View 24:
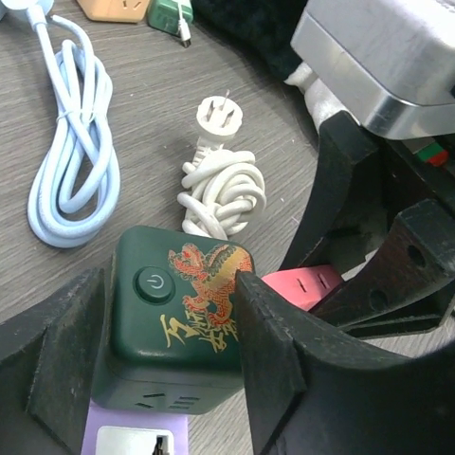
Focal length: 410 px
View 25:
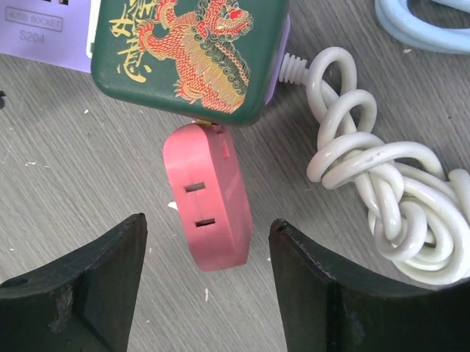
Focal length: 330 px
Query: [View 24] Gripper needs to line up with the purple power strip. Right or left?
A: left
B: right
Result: A
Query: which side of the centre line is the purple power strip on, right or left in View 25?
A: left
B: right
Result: A
